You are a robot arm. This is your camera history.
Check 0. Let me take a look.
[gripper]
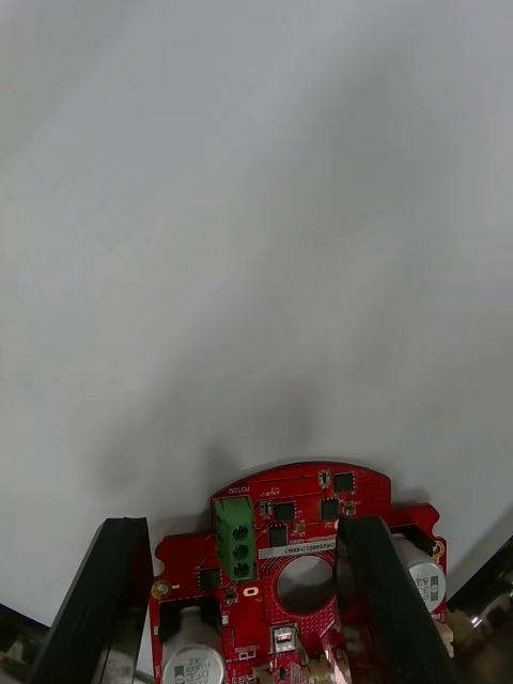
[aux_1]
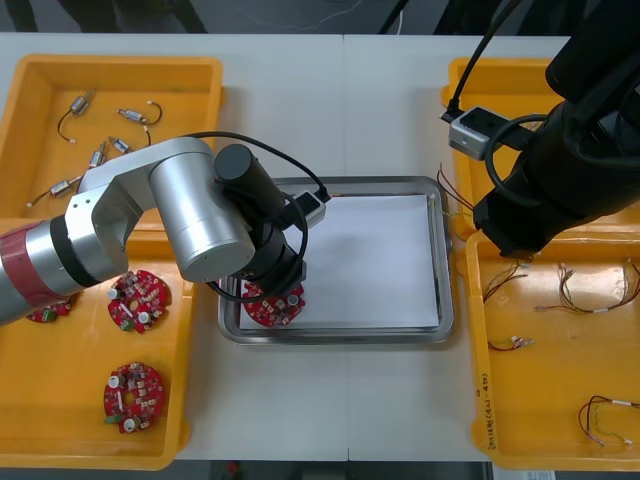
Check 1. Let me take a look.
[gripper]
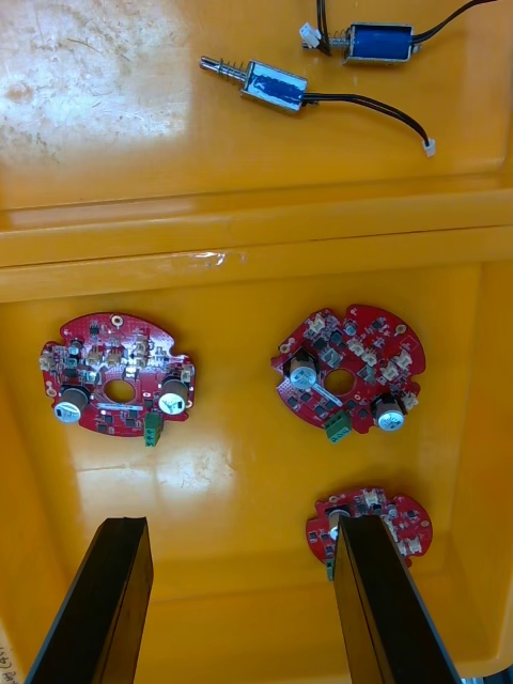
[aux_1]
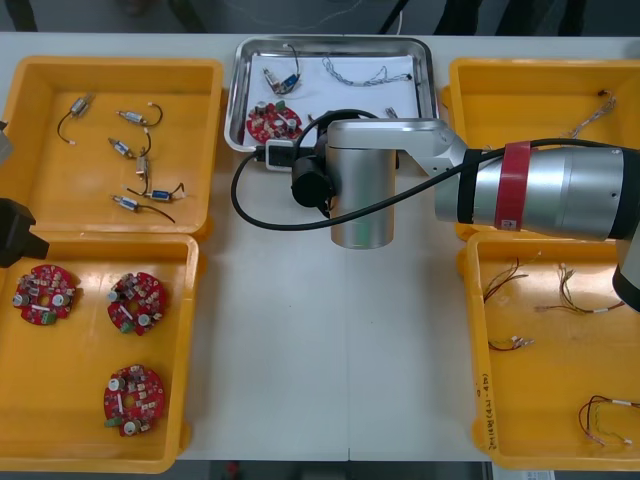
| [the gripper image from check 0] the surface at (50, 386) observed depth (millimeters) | 107 |
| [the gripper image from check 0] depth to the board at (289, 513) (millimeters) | 120 |
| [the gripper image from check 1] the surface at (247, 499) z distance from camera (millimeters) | 303 |
